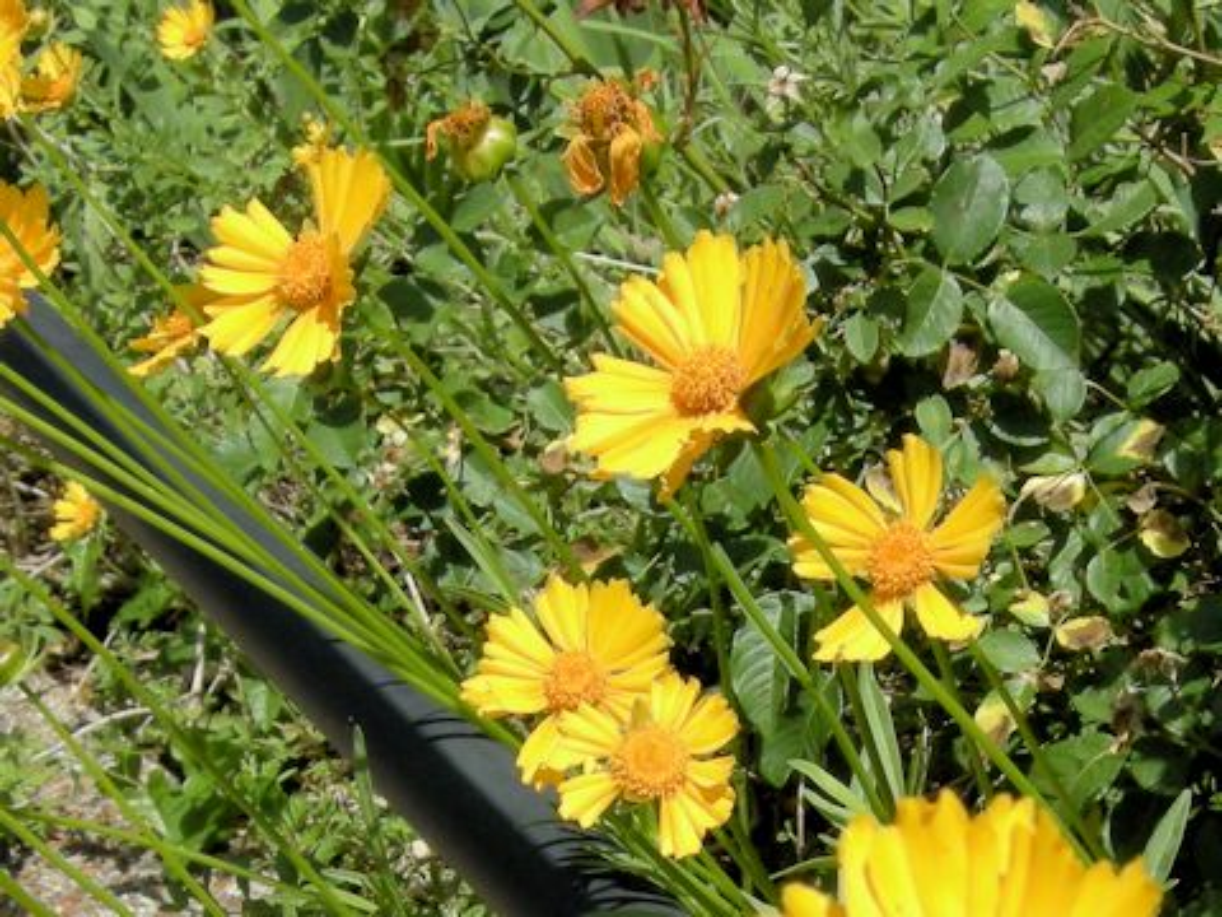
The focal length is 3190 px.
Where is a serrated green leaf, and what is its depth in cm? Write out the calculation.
Location: (968, 207)
Edge pixels: (953, 263), (986, 156)
Span in the image = √((986 − 953)² + (263 − 156)²) = 112 px
Real span ≈ 2.4 cm
Distance = focal length × real span ÷ span in the image = 3190 × 2.4 ÷ 112 = 68.4 cm
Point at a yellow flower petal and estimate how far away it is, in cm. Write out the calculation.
Location: (859, 635)
Edge pixels: (815, 655), (902, 615)
Span in the image = √((902 − 815)² + (655 − 615)²) = 96 px
Real span ≈ 1.8 cm
Distance = focal length × real span ÷ span in the image = 3190 × 1.8 ÷ 96 = 59.8 cm
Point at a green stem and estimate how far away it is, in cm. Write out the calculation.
Location: (800, 678)
Edge pixels: (714, 546), (884, 816)
Span in the image = √((884 − 714)² + (816 − 546)²) = 319 px
Real span ≈ 5.8 cm
Distance = focal length × real span ÷ span in the image = 3190 × 5.8 ÷ 319 = 58.0 cm
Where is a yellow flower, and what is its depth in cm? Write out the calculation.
Location: (693, 357)
Edge pixels: (596, 475), (785, 245)
Span in the image = √((785 − 596)² + (475 − 245)²) = 298 px
Real span ≈ 5.5 cm
Distance = focal length × real span ÷ span in the image = 3190 × 5.5 ÷ 298 = 58.9 cm
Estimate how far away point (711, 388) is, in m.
0.575
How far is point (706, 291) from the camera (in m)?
0.590
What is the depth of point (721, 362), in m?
0.571
